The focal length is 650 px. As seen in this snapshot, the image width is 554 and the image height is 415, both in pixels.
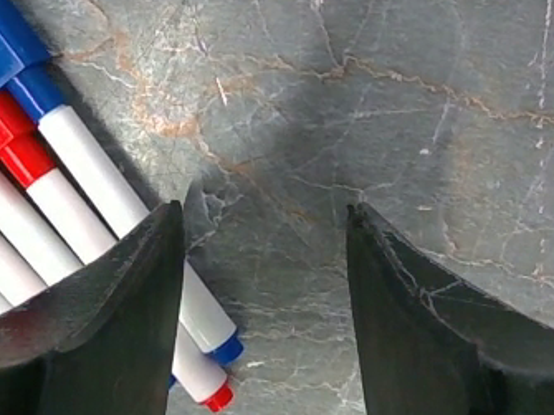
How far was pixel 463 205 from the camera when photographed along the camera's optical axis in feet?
0.491

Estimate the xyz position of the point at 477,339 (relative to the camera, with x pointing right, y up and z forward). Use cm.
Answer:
(2.4, -1.5, 7.8)

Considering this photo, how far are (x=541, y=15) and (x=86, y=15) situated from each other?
103 mm

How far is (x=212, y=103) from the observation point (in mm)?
150

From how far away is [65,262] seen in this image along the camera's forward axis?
159 millimetres

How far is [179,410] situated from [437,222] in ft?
0.273

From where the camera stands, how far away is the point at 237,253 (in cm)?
16.0

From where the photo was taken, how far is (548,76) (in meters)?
0.140

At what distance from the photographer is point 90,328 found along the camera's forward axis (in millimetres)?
80

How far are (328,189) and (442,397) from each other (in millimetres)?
87

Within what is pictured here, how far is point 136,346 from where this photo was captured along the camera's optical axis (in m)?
0.094

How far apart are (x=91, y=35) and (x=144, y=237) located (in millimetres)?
59

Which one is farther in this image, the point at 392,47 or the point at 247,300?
the point at 247,300

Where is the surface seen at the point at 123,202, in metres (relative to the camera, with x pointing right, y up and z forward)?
(-0.036, 0.001, 0.151)

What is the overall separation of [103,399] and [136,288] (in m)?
0.022

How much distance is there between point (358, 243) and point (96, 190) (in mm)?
64

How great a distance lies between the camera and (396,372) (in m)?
0.093

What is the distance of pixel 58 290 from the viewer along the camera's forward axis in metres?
0.095

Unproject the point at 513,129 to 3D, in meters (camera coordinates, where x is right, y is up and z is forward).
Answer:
(0.053, 0.018, 0.144)
